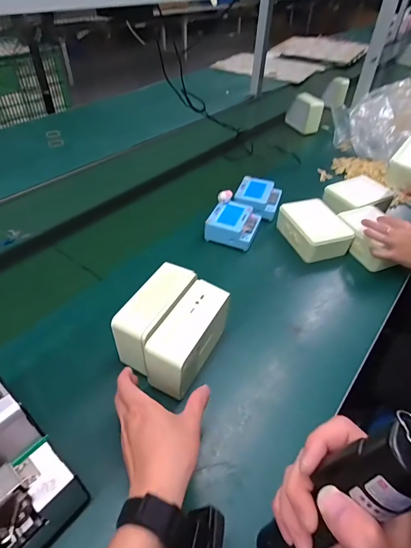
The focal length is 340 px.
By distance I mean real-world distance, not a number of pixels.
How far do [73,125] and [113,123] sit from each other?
0.710 ft

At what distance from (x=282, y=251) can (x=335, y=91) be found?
0.98 meters

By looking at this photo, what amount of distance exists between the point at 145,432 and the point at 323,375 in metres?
0.30

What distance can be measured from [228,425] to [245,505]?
9.1 cm

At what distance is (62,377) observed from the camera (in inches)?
19.11

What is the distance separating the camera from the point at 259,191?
792 mm

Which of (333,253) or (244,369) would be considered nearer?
(244,369)

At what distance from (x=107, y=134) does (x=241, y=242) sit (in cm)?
151.6

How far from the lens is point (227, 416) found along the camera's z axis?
1.504 feet

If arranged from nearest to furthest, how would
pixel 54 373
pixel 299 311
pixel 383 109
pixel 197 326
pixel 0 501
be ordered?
1. pixel 0 501
2. pixel 197 326
3. pixel 54 373
4. pixel 299 311
5. pixel 383 109

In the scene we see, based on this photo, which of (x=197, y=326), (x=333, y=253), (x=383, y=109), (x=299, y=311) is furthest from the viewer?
(x=383, y=109)

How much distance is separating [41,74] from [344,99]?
48.88 inches

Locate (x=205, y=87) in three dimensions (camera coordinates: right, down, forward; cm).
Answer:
(0.1, -83.7, 151.4)

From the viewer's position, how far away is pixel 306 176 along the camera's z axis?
953 mm

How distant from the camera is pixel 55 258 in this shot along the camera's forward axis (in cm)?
67.3

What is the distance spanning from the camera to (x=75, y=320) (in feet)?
1.71

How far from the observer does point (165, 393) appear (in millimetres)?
463

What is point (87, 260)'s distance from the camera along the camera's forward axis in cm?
68.4

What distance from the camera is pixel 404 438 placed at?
0.599ft

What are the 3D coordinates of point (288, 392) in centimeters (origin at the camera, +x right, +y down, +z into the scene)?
(12.1, 17.3, 49.2)

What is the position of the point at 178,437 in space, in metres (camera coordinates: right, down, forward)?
(-0.025, 0.155, 0.321)

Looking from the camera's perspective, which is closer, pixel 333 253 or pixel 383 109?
pixel 333 253

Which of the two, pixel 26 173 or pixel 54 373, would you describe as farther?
pixel 26 173
